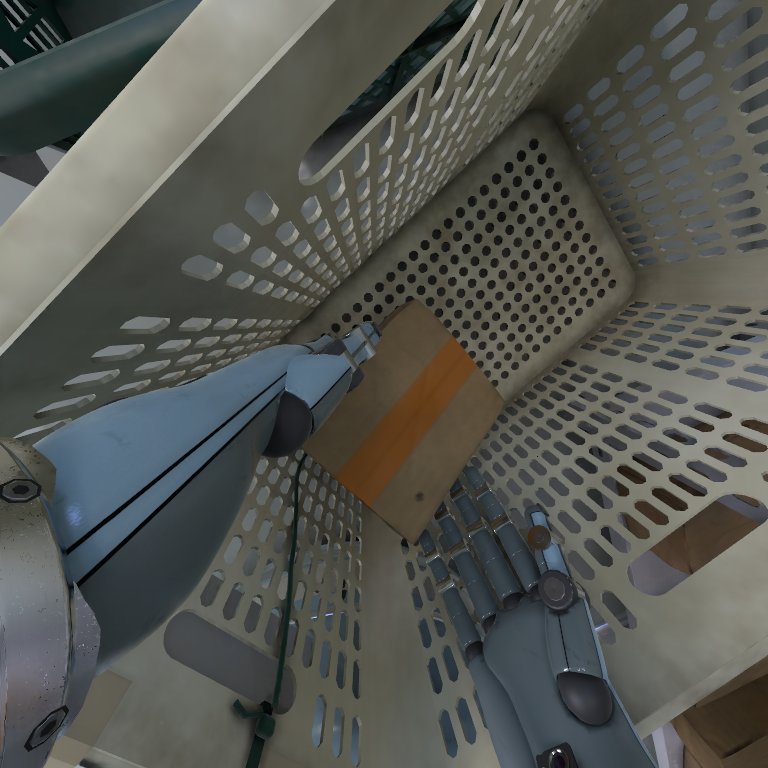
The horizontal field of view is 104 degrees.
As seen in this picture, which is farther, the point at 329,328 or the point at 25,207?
the point at 329,328

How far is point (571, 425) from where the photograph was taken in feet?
1.124

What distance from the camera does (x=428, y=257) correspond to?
37.4cm

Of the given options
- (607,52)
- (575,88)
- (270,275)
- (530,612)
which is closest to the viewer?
(270,275)

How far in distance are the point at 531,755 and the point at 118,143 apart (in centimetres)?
31.8

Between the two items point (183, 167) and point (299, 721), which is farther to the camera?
point (299, 721)

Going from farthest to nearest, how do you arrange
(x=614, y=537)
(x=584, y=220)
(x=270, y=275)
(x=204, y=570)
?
(x=614, y=537) → (x=584, y=220) → (x=270, y=275) → (x=204, y=570)

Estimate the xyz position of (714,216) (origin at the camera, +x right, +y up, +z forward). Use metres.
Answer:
(0.335, 0.170, 0.301)

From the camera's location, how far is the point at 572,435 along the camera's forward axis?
1.565ft

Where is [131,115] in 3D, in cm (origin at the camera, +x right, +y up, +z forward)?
(-6.5, 6.9, 7.7)

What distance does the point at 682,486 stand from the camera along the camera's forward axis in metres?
0.334

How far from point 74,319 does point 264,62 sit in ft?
0.316

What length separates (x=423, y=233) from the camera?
36.6 centimetres

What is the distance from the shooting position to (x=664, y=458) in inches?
10.29

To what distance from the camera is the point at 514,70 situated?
0.211 m

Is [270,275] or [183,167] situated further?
[270,275]

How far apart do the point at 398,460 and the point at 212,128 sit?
0.828 feet

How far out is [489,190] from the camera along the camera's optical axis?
36.2 centimetres

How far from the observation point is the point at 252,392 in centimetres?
9.0

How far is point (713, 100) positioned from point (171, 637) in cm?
78.9

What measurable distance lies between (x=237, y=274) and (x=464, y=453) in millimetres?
336

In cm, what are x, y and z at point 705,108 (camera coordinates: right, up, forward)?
(40.2, 34.5, 37.2)

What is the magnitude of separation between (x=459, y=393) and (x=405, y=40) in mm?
261
